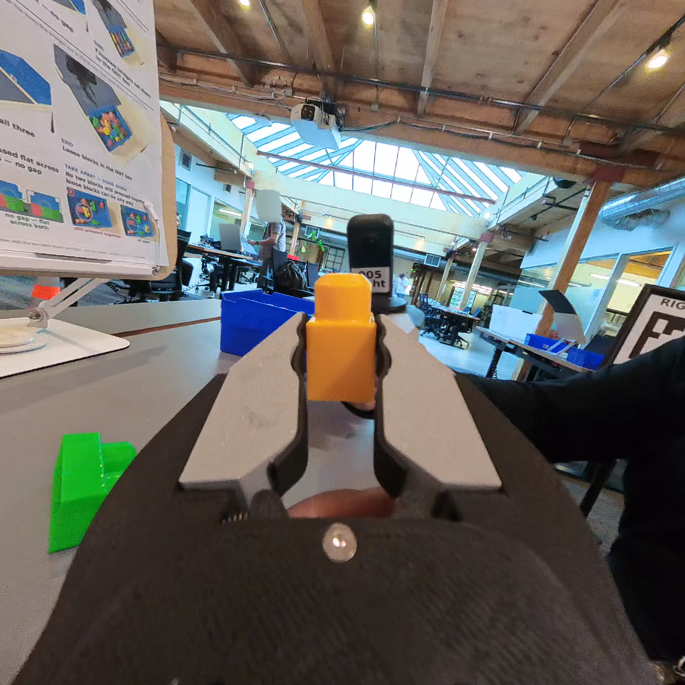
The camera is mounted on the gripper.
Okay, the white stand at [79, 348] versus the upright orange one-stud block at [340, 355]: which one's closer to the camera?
The upright orange one-stud block

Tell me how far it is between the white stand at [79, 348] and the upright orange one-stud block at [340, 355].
42.5 cm

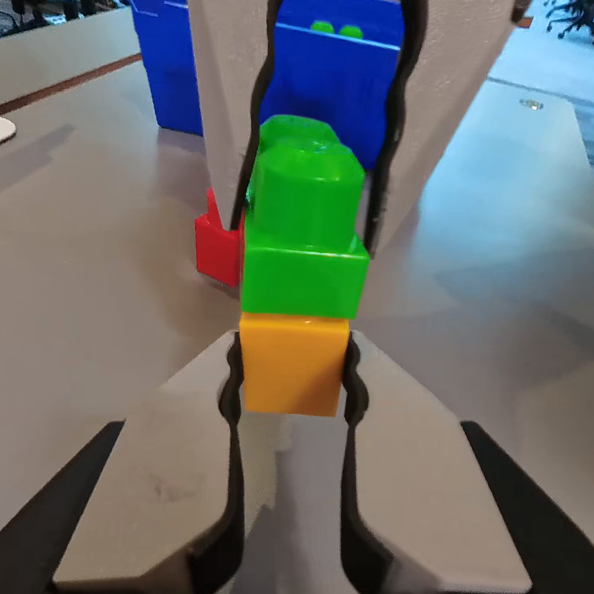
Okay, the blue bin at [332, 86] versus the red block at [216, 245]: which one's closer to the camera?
The red block

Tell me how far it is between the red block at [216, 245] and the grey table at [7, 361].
13.3 cm

